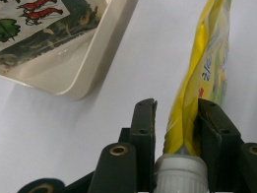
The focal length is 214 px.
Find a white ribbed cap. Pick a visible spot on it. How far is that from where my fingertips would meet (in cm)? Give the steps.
Where the fingertips would meet: pixel (172, 116), depth: about 11.2 cm
White ribbed cap: pixel (177, 185), depth: about 7.4 cm
Forward = object depth - fingertip depth = 7.4 - 11.2 = -3.8 cm
Right of the fingertips: about -0.2 cm
Down from the fingertips: about 2.2 cm
Straight-line distance = sqrt(forward^2 + right^2 + down^2) = sqrt((-3.8)^2 + (-0.2)^2 + 2.2^2) = 4.4 cm
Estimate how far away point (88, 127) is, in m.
0.29
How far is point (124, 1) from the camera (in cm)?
31.6
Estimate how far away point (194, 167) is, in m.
0.08
